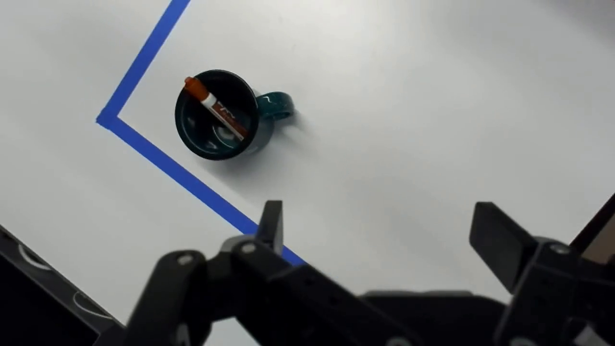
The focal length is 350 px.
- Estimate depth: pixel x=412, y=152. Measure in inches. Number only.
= 18.5
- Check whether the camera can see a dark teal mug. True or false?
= True.
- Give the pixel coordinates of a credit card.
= No credit card visible.
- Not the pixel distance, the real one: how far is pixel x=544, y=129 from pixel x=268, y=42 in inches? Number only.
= 14.7
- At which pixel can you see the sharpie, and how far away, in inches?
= x=211, y=102, 16.1 inches
